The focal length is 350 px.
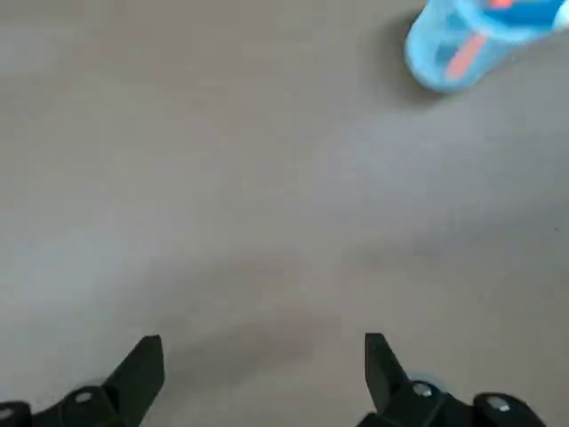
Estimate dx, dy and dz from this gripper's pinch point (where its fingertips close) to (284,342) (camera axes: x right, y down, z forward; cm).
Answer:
(0.7, 6.9, 17.9)

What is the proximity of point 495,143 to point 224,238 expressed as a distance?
0.279m

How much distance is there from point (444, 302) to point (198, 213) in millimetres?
253

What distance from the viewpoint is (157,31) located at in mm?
338

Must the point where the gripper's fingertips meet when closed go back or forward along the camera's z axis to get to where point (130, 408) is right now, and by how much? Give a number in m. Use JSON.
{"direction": "back", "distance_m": 0.044}

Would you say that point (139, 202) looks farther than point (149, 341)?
Yes

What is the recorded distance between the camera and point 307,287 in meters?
0.334

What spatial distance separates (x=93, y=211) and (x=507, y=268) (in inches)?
16.07

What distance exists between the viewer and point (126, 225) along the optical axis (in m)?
0.338

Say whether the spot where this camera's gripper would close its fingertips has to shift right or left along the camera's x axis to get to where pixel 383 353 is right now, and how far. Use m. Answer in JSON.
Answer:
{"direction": "right", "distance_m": 0.043}

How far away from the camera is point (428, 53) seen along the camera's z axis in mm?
276

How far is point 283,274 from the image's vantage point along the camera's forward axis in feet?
1.099

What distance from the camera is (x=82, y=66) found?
13.36 inches

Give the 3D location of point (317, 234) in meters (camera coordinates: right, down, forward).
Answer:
(0.031, 0.019, 0.334)

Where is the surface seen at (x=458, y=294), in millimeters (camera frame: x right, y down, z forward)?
(167, 77, 331)

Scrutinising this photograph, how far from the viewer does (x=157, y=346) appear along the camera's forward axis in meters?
0.139

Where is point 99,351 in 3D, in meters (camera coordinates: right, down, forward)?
(-0.185, 0.136, 0.339)

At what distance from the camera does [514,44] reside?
0.755 ft

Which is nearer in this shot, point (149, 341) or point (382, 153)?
point (149, 341)

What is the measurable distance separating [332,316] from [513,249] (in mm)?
186

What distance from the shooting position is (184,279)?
0.337m

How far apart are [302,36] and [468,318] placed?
1.042ft

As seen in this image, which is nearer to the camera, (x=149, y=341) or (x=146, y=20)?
(x=149, y=341)

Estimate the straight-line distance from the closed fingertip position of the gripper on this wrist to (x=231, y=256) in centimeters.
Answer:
18.6

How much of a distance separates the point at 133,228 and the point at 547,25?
0.368 metres
